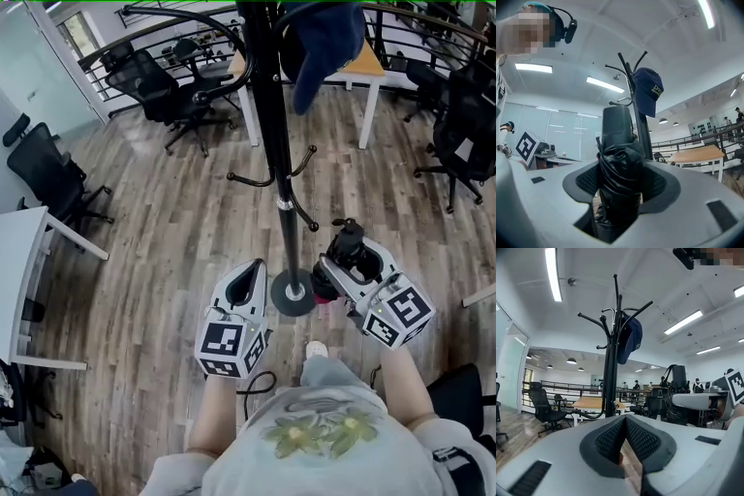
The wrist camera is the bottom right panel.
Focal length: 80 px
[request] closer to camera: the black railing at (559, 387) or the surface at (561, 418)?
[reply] surface at (561, 418)
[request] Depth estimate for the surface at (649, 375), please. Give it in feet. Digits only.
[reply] 15.0
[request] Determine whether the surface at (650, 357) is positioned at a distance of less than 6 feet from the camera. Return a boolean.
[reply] false
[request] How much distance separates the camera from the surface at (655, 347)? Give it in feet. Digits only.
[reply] 11.4
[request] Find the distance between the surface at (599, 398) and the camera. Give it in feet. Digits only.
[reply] 7.2
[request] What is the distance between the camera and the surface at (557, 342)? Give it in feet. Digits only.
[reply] 7.1
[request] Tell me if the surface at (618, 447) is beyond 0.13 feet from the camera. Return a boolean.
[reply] true
